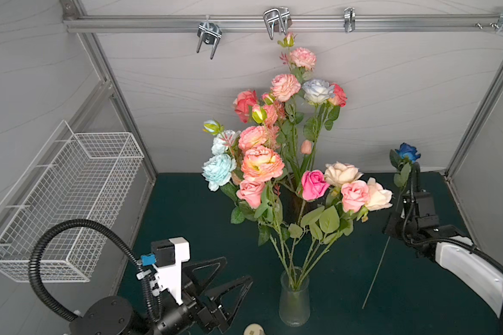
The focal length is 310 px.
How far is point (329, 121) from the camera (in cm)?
91.7
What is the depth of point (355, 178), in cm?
65.6
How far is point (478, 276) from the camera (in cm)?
53.2
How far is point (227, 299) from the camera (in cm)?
45.1
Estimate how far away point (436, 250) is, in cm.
62.9
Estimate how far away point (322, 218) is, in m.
0.646
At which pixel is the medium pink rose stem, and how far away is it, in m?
(255, 208), 0.597 m
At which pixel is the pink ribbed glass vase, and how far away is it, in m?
(288, 200), 0.678 m
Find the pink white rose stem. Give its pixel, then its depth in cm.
(355, 194), 59.1 cm
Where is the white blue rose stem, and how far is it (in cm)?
(316, 91), 77.4 cm
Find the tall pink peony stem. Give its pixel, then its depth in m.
(286, 88), 0.760 m
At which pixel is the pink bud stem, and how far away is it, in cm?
(306, 148), 90.3 cm
